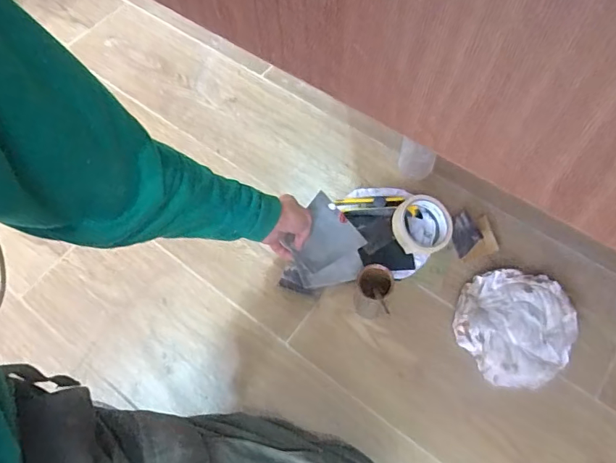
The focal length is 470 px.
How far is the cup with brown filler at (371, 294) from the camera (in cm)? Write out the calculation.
Edges: (374, 264), (374, 318)
Actual size ≈ 8.0 cm
Apparent size = 318 − 264 = 54 px
Depth = focal length × actual size / apparent size = 470 × 8.0 / 54 = 69.6 cm
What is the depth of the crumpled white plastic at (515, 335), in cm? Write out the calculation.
Edges: (451, 327), (578, 327)
Actual size ≈ 19.0 cm
Apparent size = 578 − 451 = 127 px
Depth = focal length × actual size / apparent size = 470 × 19.0 / 127 = 70.3 cm
